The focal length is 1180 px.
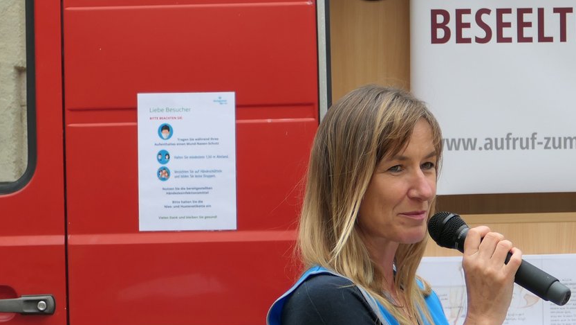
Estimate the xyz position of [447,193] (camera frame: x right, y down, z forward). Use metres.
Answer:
(0.41, 0.08, 3.13)

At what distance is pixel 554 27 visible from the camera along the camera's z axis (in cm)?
311

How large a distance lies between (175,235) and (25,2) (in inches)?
27.5

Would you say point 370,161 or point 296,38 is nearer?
point 370,161

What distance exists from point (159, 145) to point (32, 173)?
0.33 m

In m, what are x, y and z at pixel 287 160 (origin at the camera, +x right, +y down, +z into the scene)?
(0.00, 0.00, 2.94)

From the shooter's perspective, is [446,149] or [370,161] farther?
[446,149]

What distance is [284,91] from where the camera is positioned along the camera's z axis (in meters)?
2.94

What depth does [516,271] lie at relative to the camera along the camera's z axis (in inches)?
76.4

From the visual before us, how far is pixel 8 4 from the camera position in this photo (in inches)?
116

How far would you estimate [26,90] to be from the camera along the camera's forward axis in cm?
293

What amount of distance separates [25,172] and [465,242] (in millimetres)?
1324

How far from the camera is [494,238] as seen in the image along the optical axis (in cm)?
194

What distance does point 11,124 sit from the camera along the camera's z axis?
295 centimetres

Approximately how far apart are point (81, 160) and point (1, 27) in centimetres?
41

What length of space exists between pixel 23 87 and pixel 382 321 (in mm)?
1420

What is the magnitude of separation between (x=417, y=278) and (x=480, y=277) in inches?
14.4

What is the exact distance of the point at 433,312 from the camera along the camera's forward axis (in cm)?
215

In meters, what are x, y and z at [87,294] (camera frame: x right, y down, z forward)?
(-0.49, 0.32, 2.86)

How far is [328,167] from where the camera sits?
2020 mm
